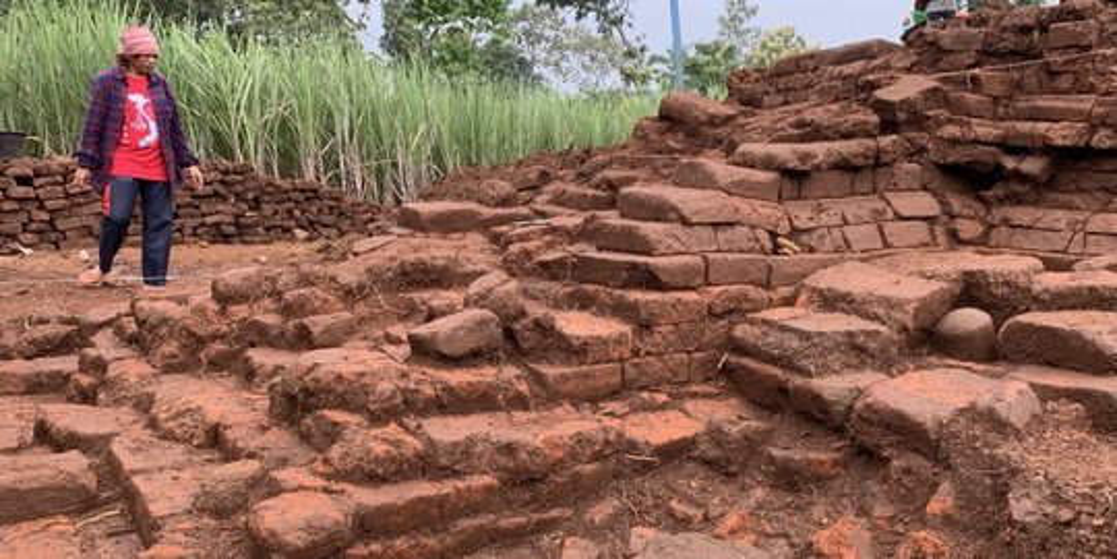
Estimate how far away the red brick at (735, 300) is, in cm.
335.9
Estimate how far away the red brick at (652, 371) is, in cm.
312.9
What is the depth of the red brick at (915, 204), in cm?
395.5
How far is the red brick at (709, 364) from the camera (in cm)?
323.6
